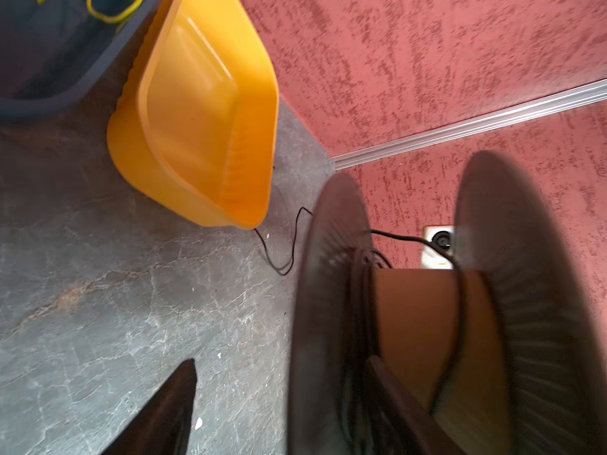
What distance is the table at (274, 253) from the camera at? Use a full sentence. The table at (274, 253) appears at a camera distance of 0.426 metres.
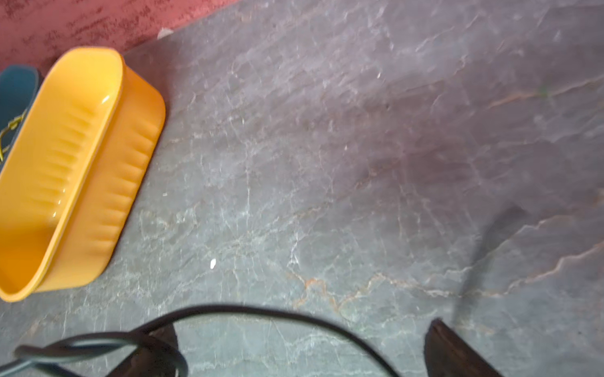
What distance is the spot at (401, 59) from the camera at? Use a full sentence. The spot at (401, 59) appears at a camera distance of 0.217 metres.
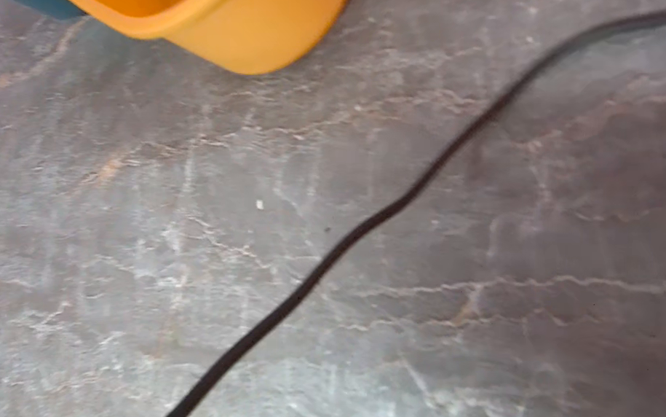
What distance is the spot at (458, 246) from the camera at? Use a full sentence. The spot at (458, 246) appears at a camera distance of 0.162 metres.
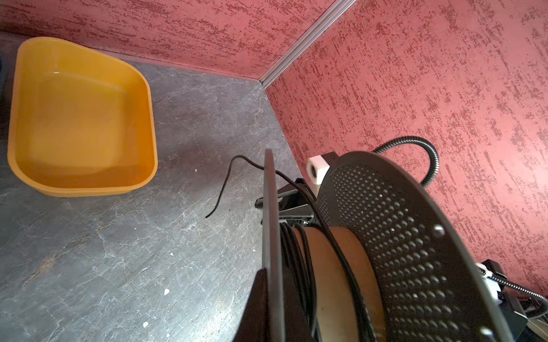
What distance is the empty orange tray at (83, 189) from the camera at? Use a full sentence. The empty orange tray at (83, 189) appears at a camera distance of 0.271 metres.
